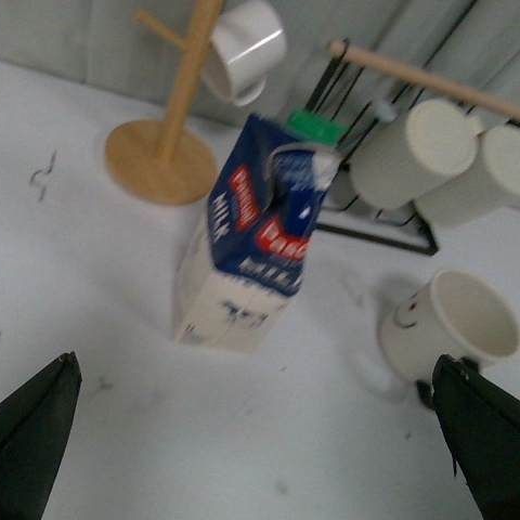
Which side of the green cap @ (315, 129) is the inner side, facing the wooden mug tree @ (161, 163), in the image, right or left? left
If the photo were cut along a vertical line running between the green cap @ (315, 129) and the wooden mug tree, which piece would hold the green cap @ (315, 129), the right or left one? right
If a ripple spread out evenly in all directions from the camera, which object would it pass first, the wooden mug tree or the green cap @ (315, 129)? the green cap
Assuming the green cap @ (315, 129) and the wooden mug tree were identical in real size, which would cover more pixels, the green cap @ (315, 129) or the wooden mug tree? the green cap
